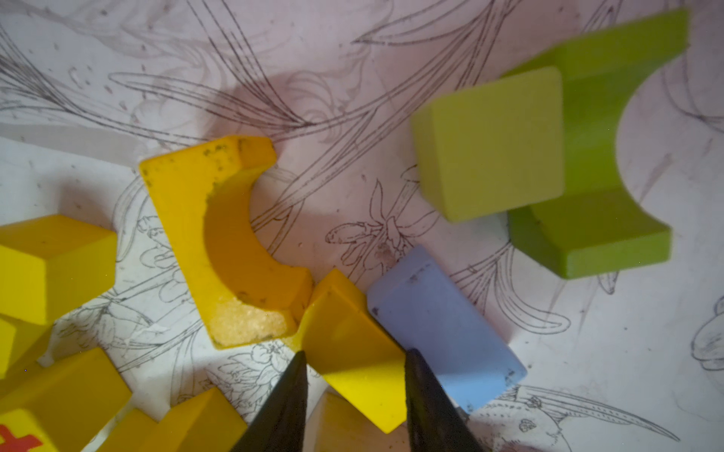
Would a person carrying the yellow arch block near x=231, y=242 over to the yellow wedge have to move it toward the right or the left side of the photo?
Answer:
Right
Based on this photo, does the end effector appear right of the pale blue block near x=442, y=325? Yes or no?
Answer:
No
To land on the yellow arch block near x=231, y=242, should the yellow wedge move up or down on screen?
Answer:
Up
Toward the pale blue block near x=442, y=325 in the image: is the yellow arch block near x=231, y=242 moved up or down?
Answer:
Down
